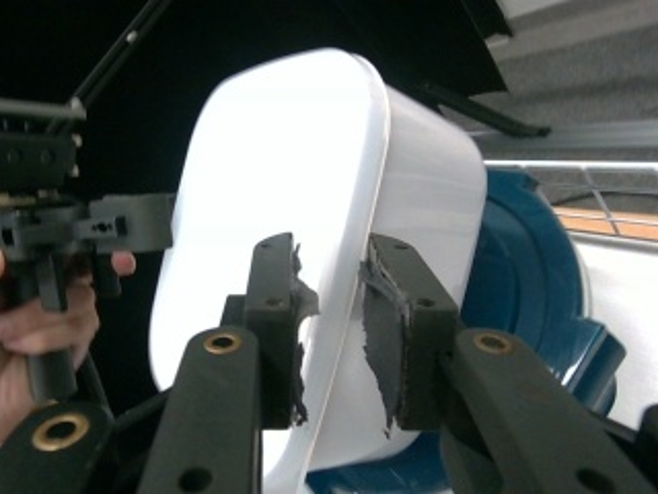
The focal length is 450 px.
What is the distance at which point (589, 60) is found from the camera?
1546 mm

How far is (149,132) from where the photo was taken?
41.08 inches

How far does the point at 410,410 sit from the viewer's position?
0.079m

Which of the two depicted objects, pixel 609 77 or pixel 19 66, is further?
pixel 609 77

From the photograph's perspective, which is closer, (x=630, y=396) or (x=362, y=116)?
(x=362, y=116)

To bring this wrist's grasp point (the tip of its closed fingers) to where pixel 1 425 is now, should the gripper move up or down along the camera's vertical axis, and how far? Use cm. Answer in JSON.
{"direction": "down", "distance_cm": 9.6}

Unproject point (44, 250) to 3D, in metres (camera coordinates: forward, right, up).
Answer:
(0.190, -0.127, -0.001)

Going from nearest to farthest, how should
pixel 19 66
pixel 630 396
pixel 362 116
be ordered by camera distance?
pixel 362 116 < pixel 630 396 < pixel 19 66

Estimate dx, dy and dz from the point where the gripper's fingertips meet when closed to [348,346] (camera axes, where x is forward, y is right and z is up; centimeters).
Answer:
(0.3, 0.5, -1.9)

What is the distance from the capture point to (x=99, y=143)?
0.982 m

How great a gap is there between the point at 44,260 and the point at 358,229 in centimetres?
16.0

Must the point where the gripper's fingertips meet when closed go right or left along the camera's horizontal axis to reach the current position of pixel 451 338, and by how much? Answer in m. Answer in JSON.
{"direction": "right", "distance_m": 0.021}

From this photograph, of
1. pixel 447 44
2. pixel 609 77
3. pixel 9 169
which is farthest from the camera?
pixel 609 77

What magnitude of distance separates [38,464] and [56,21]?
1.138m

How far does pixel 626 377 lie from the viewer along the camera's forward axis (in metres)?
0.353

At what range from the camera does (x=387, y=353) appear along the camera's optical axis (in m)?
0.086

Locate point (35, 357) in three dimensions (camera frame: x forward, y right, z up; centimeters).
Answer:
(23.3, -16.2, -6.1)

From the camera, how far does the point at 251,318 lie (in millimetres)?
72

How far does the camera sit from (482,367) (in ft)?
0.211

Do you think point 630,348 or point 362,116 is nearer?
point 362,116

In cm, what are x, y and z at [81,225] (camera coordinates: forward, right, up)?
(18.6, -10.8, 0.9)

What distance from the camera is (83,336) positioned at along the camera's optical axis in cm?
24.6

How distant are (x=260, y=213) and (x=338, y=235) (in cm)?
5.6

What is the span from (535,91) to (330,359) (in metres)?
1.788

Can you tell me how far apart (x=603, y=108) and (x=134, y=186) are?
140.2 cm

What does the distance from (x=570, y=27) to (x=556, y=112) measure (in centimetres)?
36.4

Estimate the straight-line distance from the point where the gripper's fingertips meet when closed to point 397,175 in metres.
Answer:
0.033
